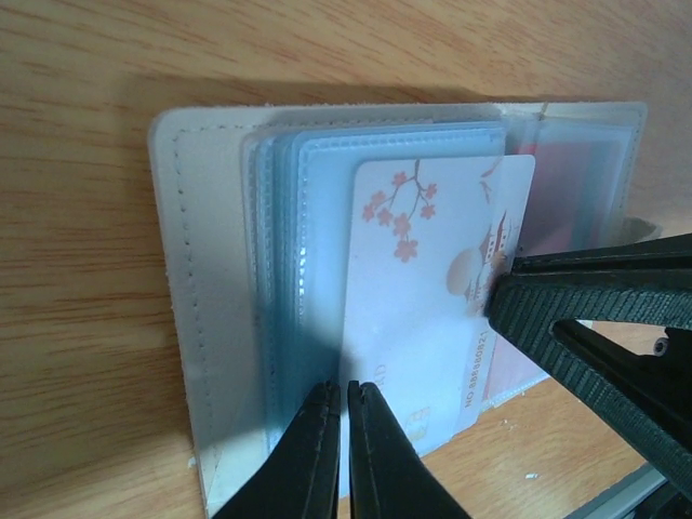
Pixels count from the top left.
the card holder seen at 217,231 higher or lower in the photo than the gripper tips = higher
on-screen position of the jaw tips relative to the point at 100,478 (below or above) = above
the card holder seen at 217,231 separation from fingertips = 4.9cm
